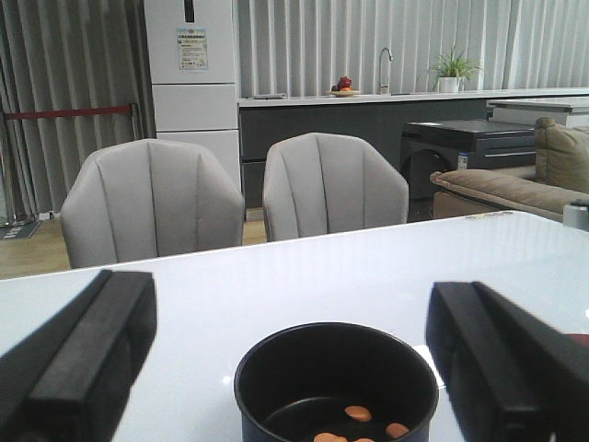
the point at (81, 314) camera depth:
9.0 centimeters
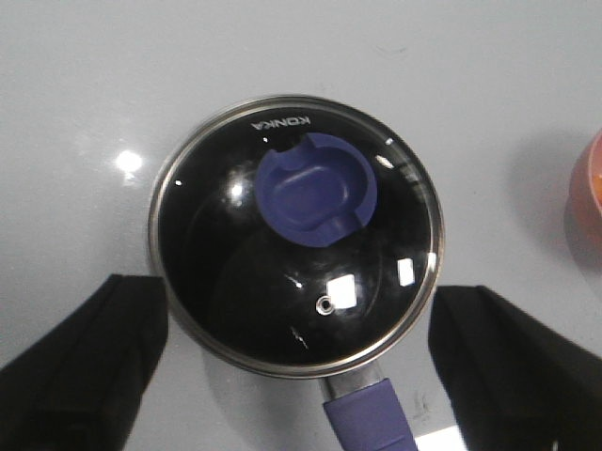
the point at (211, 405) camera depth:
31.0 centimeters
